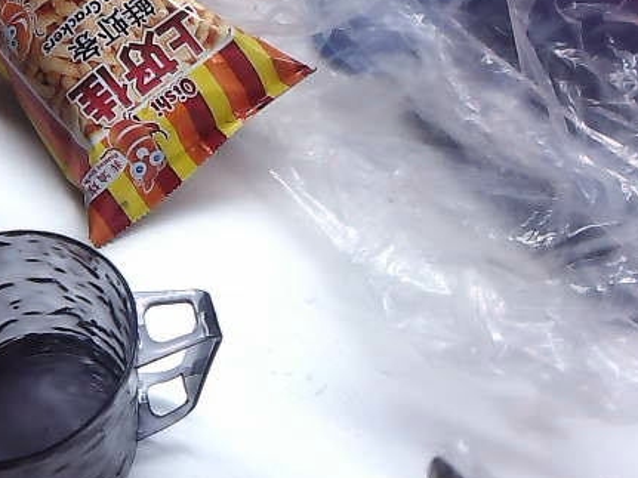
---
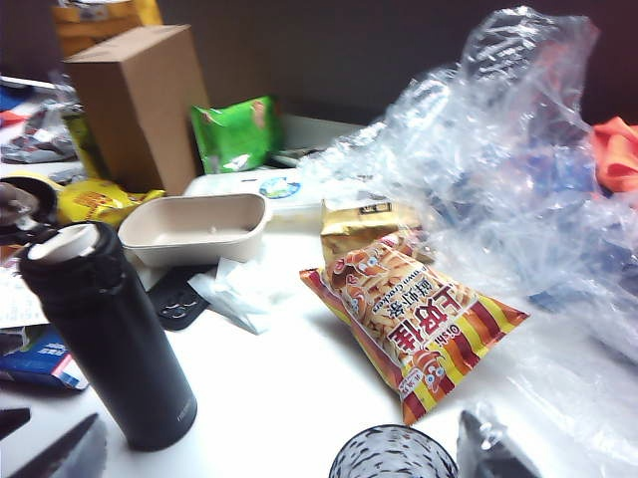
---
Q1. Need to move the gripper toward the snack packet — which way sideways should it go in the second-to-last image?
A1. Left.

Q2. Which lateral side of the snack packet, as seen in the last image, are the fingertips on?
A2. Left.

